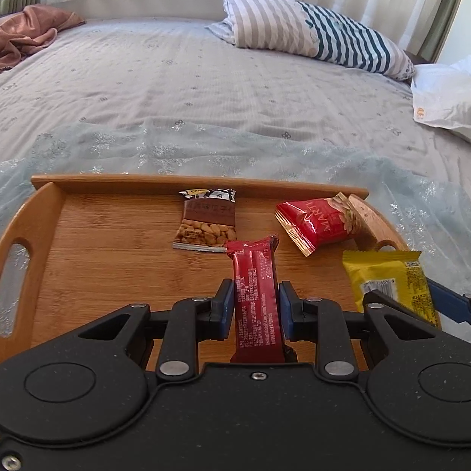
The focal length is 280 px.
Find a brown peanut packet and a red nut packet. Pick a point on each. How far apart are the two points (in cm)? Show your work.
Brown peanut packet: at (207, 228), depth ≈ 23.5 cm
Red nut packet: at (313, 223), depth ≈ 23.9 cm
Gap in the image plane ≈ 9.1 cm
Depth gap = 23.9 - 23.5 = 0.4 cm
Distance = √(gap in the image plane² + depth gap²) = √(9.1² + 0.4²) = 9.1 cm
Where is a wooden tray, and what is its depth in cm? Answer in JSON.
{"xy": [95, 237], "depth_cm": 21.1}
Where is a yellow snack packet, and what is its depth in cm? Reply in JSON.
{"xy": [391, 272], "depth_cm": 18.6}
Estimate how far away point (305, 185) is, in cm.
29.9
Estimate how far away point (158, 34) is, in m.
0.794
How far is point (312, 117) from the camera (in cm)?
49.9
